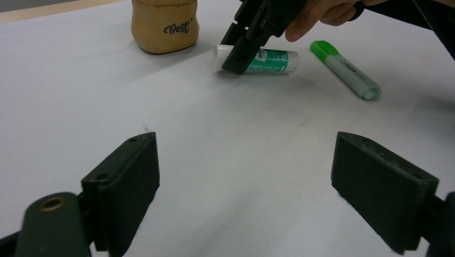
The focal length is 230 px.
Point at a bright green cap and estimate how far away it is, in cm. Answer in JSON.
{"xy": [324, 49], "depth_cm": 31.6}
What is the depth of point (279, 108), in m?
0.24
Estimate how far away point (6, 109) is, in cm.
20.6
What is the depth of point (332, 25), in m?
0.25
